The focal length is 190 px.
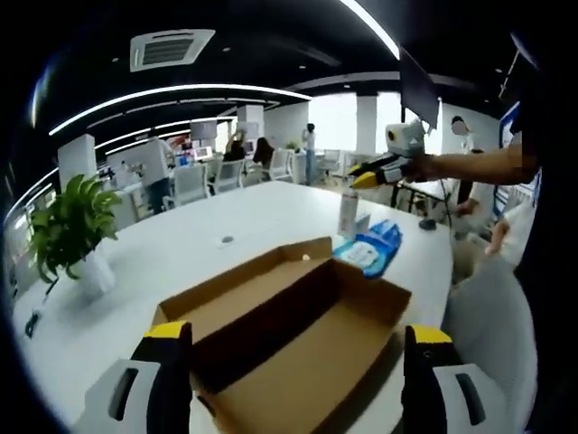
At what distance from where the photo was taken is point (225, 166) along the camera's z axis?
7.793ft

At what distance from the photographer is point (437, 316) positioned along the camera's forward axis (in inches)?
11.36

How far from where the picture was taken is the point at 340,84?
3.62 metres

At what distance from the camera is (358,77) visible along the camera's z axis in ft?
9.54

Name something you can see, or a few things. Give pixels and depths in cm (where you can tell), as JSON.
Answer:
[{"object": "potted plant", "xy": [72, 234]}, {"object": "shoe box", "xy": [299, 334], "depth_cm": 28.8}, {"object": "white counter", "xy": [226, 221], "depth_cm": 70.9}, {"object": "blue wipes pack", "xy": [370, 248], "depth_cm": 46.2}, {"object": "bottle", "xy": [348, 215], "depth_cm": 36.1}]

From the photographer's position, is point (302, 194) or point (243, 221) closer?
point (243, 221)

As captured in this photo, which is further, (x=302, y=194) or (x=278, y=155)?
(x=278, y=155)

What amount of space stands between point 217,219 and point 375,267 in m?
0.62

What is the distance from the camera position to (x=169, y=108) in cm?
357.4

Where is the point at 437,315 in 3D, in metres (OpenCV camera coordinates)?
(0.284, 0.159, 0.292)

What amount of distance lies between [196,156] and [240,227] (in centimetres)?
288.6

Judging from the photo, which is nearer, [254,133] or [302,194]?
[302,194]

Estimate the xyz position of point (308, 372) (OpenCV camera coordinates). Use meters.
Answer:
(0.013, 0.194, 0.226)

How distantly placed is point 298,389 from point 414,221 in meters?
0.76

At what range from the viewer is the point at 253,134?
3.27 metres

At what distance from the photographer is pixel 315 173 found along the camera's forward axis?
4495 mm

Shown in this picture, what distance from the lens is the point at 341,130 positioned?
172.98 inches

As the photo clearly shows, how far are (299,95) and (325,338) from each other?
5547 millimetres
